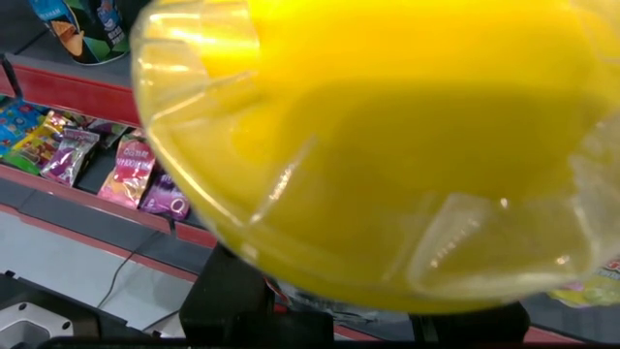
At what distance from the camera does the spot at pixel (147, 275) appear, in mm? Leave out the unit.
1074
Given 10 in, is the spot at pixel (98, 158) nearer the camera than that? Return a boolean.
false
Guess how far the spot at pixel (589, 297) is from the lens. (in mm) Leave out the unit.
544
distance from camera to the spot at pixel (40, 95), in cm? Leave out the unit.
34.4
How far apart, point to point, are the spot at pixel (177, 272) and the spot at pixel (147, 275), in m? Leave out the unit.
0.129
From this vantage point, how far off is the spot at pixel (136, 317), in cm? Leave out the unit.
103.0
